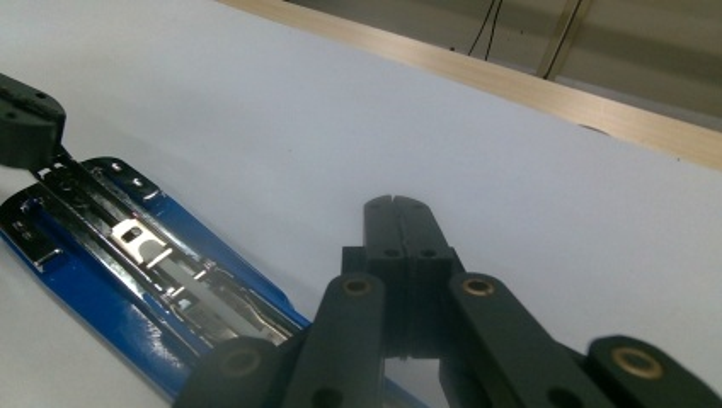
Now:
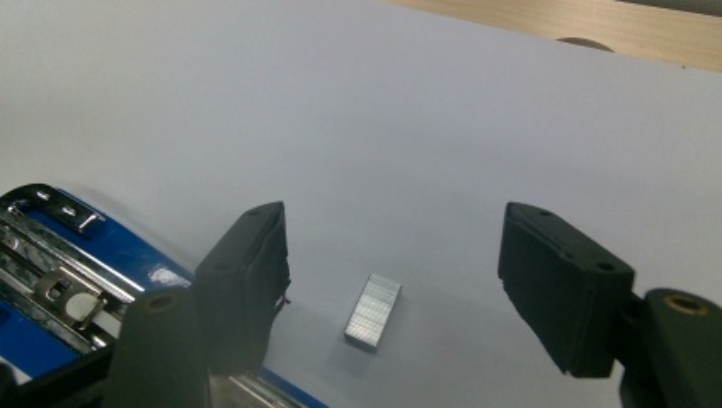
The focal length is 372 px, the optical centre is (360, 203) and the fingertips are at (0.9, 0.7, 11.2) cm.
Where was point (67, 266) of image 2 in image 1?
[138, 220]
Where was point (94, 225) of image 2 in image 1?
[156, 198]
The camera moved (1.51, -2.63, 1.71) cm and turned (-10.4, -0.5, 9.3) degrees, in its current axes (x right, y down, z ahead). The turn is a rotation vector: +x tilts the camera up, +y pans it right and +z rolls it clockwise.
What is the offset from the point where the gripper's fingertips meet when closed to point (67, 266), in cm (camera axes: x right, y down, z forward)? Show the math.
Match in image 1: (138, 220)
Lens distortion: small
Without the rotation = (138, 220) rotated by (10.4, 0.5, -9.3) degrees = (143, 188)
Disparity in y = 188 − 266 = -78 px
Pixels from centre = 188 − 203 = -15 px
Depth = (focal length × move down − pixels from centre × move ahead) ÷ disparity = (372 × (-2.63) − (-15) × 1.71) ÷ (-78) = (-978.36 − (-25.65)) ÷ (-78) = -952.71 ÷ (-78) = 12.2 cm
Right of the camera = (x − centre x) × depth ÷ focal length = (67 − 360) × 12.2 ÷ 372 = -9.6 cm
Down from the camera = (y − centre y) × depth ÷ focal length = (266 − 203) × 12.2 ÷ 372 = 2.1 cm
From the fingertips = (right, down, depth) − fingertips = (-9.6, 2.1, 12.2) − (0.9, 0.7, 11.2) = (-10.5, 1.4, 1.0) cm
Between the fingers? no
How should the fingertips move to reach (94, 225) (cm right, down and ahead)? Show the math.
Match in image 1: (156, 198)
Lens distortion: small
Without the rotation = (156, 198) rotated by (10.4, 0.5, -9.3) degrees = (154, 163)
Disparity in y = 163 − 225 = -62 px
Pixels from centre = 163 − 203 = -40 px
Depth = (focal length × move down − pixels from centre × move ahead) ÷ disparity = (372 × (-2.63) − (-40) × 1.71) ÷ (-62) = (-978.36 − (-68.4)) ÷ (-62) = -909.96 ÷ (-62) = 14.7 cm
Right of the camera = (x − centre x) × depth ÷ focal length = (94 − 360) × 14.7 ÷ 372 = -10.5 cm
Down from the camera = (y − centre y) × depth ÷ focal length = (225 − 203) × 14.7 ÷ 372 = 0.9 cm
From the fingertips = (right, down, depth) − fingertips = (-10.5, 0.9, 14.7) − (0.9, 0.7, 11.2) = (-11.4, 0.2, 3.5) cm
Between the fingers? no
